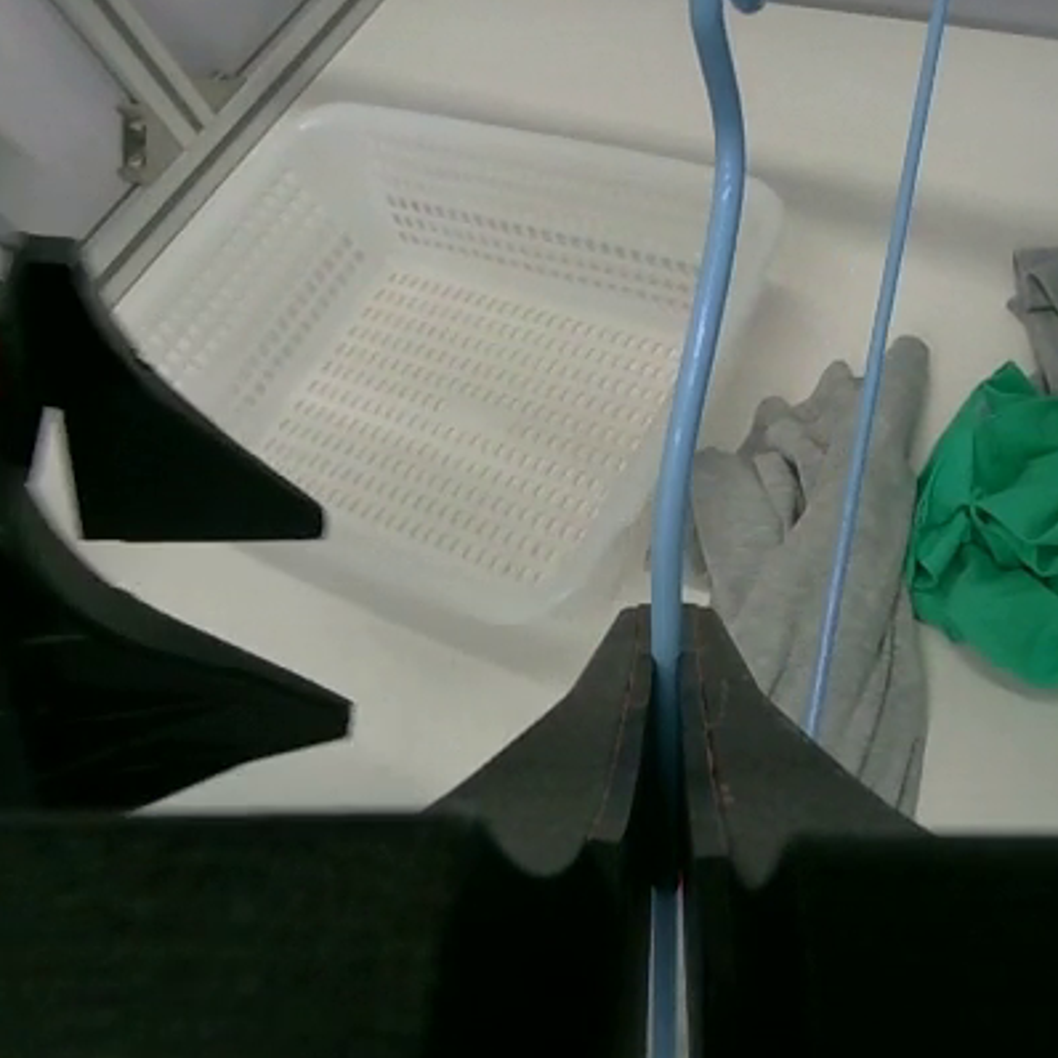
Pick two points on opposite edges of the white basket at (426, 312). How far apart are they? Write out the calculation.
Actual size ≈ 28.7 cm
Edge pixels: (354, 597), (439, 118)
Size in the image = √((439 − 354)² + (597 − 118)²) = 486 px
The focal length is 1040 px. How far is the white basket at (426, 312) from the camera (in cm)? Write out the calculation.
Distance = focal length × actual size ÷ size in the image = 1040 × 28.7 ÷ 486 = 61.4 cm
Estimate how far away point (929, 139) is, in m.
0.667
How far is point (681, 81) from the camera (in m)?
0.751
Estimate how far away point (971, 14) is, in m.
0.736
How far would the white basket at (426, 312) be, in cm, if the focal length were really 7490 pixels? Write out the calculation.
Distance = focal length × actual size ÷ size in the image = 7490 × 28.7 ÷ 486 = 442.3 cm
